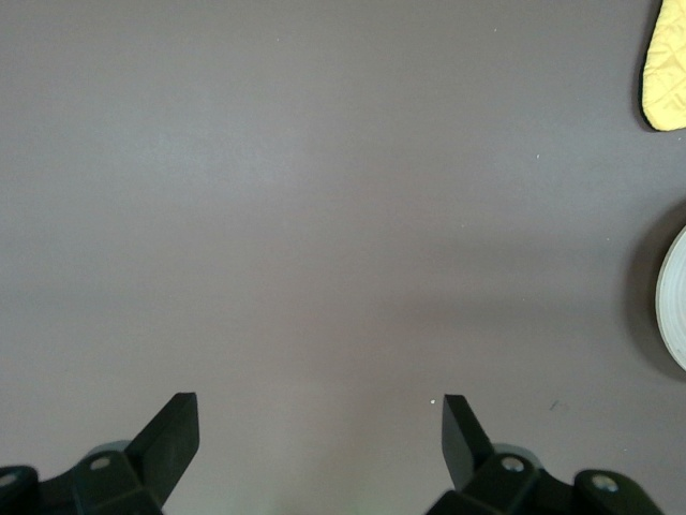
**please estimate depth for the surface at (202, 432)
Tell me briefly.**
659mm from the camera.

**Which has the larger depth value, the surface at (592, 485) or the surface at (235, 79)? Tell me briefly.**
the surface at (235, 79)

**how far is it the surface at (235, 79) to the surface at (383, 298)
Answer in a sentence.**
They're about 373mm apart.

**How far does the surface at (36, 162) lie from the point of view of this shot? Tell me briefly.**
Approximately 596mm.

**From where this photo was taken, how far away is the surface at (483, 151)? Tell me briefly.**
Approximately 581mm.

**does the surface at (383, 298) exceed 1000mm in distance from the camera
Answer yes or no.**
no

